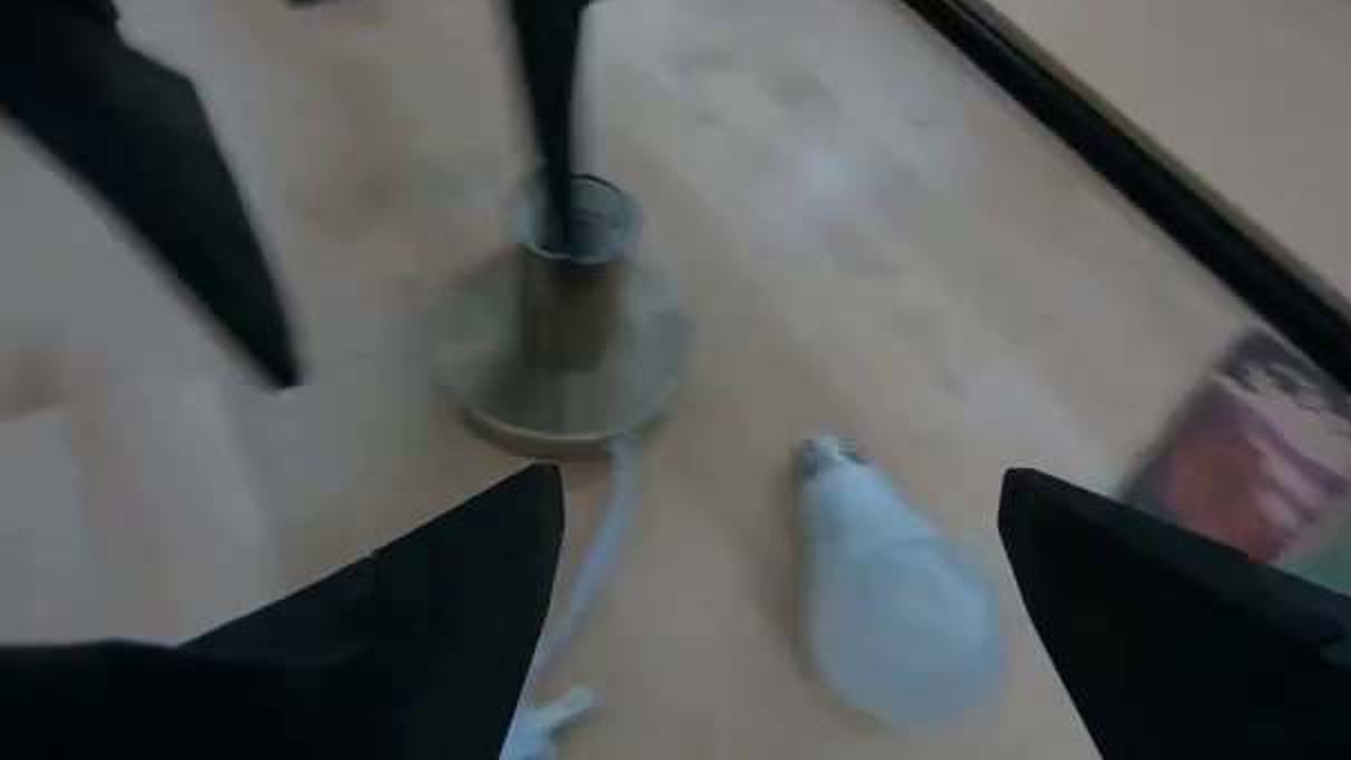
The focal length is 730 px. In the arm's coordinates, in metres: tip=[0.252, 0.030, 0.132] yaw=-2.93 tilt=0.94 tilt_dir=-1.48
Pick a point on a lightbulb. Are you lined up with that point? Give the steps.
Lightbulb: pixel (892, 593)
Going straight down, the gripper lands at: (673, 667)
Offset right in the image ≈ 0.077 m
Offset up in the image ≈ 0.027 m
Image right, in the arm's axes = (cos(yaw), sin(yaw)) = (cos(-2.93), sin(-2.93)) = (-0.978, -0.210)
Image up, in the arm's axes = (-sin(yaw), cos(yaw)) = (0.210, -0.978)
Move = offset right × image right + offset up × image up = 0.077 × (-0.978, -0.210) + 0.027 × (0.210, -0.978) = (-0.070, -0.043) m
New position = tip + move = (0.252, 0.030) + (-0.070, -0.043) = (0.182, -0.013) m
Distance to move = √((-0.070)² + (-0.043)²) = 0.082 m
Lined up (within 0.02 m)? 0.082 ≥ 0.02, so no
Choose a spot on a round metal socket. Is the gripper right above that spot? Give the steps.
Round metal socket: pixel (560, 346)
Going straight down, the gripper lands at: (673, 667)
Offset right in the image ≈ -0.048 m
Offset up in the image ≈ 0.101 m
Image right, in the arm's axes = (cos(yaw), sin(yaw)) = (cos(-2.93), sin(-2.93)) = (-0.978, -0.210)
Image up, in the arm's axes = (-sin(yaw), cos(yaw)) = (0.210, -0.978)
Move = offset right × image right + offset up × image up = -0.048 × (-0.978, -0.210) + 0.101 × (0.210, -0.978) = (0.068, -0.089) m
New position = tip + move = (0.252, 0.030) + (0.068, -0.089) = (0.320, -0.059) m
Distance to move = √(0.068² + (-0.089)²) = 0.112 m
Lined up (within 0.02 m)? 0.112 ≥ 0.02, so no
